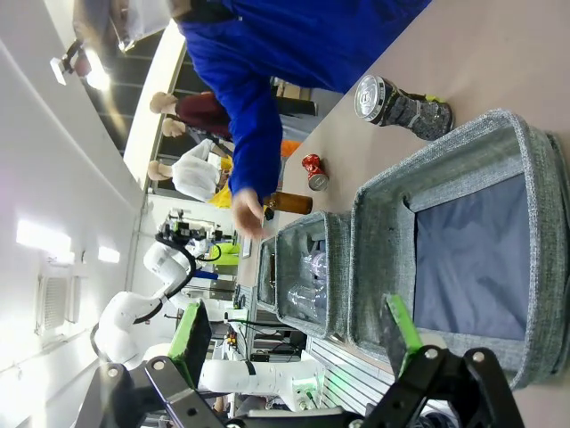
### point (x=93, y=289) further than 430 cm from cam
No.

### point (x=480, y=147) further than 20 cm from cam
Yes.

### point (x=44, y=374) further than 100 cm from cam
Yes.

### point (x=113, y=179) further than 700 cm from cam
No.

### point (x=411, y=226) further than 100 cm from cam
No.

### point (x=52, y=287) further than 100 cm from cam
Yes.

